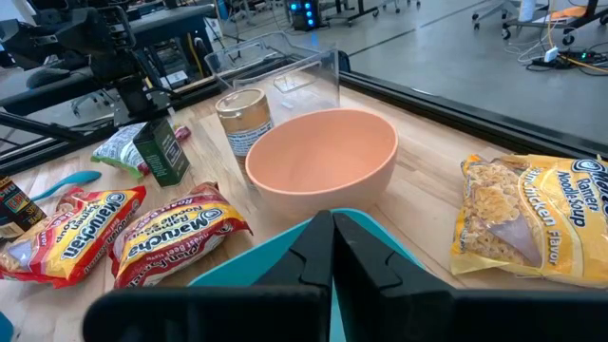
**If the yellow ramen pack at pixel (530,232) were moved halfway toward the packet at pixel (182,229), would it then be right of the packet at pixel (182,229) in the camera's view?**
yes

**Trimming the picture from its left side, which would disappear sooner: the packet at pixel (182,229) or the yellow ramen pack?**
the packet

